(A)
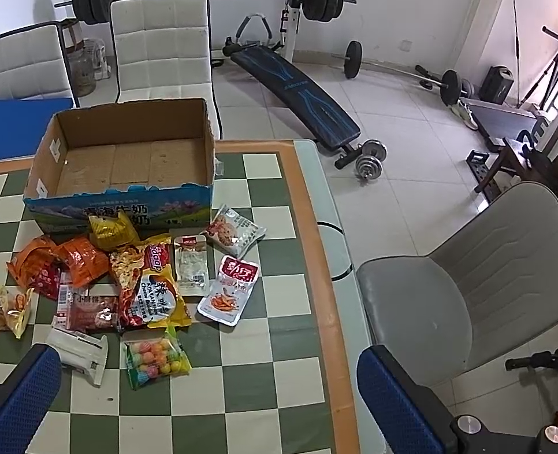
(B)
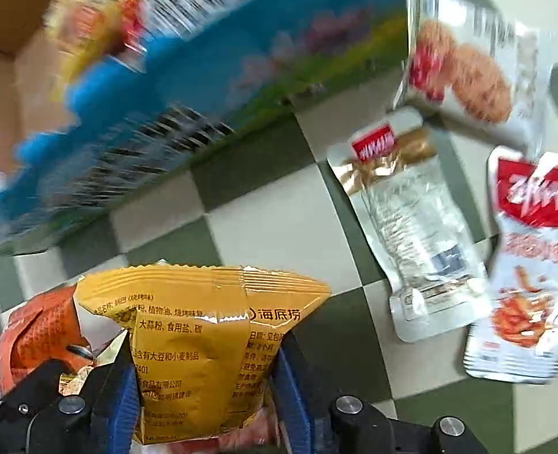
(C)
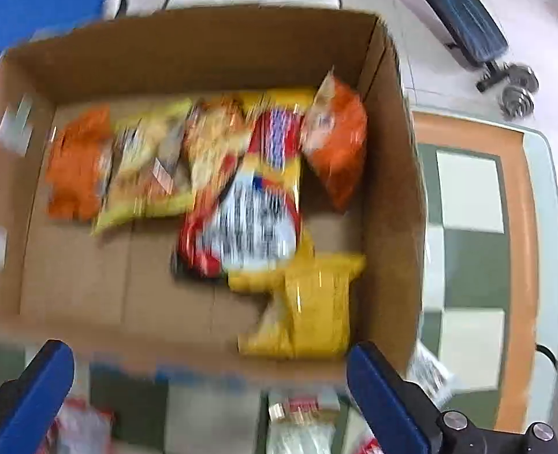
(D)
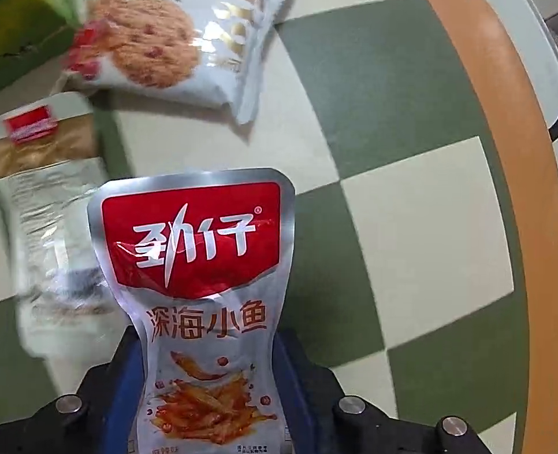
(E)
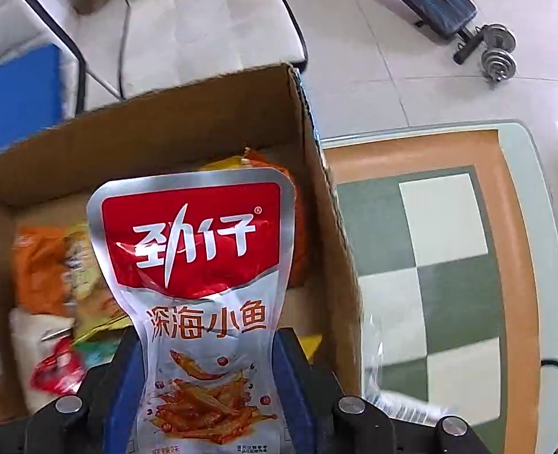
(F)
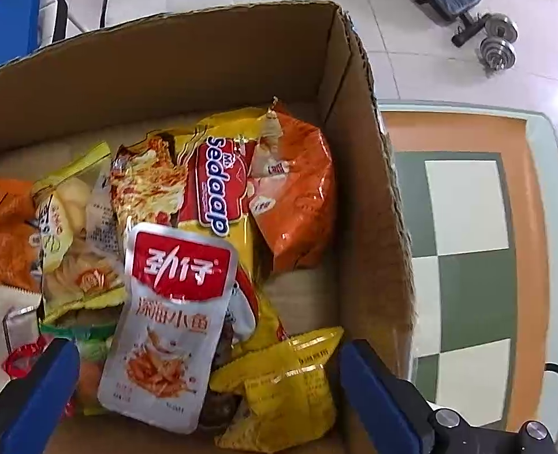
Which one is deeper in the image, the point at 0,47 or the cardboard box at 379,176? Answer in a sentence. From the camera's viewpoint, the farther of the cardboard box at 379,176 and the point at 0,47 is the point at 0,47.
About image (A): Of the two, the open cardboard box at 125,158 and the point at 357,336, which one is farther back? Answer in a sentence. Between the point at 357,336 and the open cardboard box at 125,158, the one that lies farther from the camera is the open cardboard box at 125,158.
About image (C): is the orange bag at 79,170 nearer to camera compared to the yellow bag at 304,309 no
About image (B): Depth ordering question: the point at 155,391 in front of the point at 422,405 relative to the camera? yes
